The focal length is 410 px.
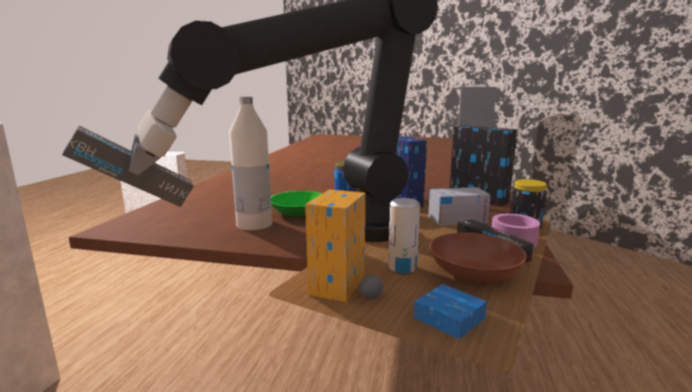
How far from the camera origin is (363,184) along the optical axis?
0.874 metres

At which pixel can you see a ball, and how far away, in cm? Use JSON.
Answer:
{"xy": [370, 287], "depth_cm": 64.6}

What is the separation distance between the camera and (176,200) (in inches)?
29.57

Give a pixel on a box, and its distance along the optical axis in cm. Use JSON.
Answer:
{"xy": [450, 310], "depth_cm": 57.9}

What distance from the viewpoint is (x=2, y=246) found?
4.418 feet

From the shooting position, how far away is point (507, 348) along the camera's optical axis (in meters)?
0.542

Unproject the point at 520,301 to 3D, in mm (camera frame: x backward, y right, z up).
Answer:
(-657, 282, -171)

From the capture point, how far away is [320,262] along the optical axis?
65.4 centimetres

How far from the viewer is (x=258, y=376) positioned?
1.600 meters

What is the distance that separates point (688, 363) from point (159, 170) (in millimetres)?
2115

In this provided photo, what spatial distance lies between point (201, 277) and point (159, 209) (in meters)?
1.397

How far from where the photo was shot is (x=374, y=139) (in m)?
0.876

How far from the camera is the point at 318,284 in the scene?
2.183 ft

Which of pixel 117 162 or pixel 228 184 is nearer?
pixel 117 162

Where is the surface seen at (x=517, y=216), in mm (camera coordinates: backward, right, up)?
(-928, 393, -48)

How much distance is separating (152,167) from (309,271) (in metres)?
0.333

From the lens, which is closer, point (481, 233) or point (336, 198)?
point (336, 198)

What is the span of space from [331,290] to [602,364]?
1566 mm

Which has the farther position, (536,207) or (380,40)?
(536,207)

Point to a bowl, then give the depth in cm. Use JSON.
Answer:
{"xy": [293, 201], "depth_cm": 116.1}
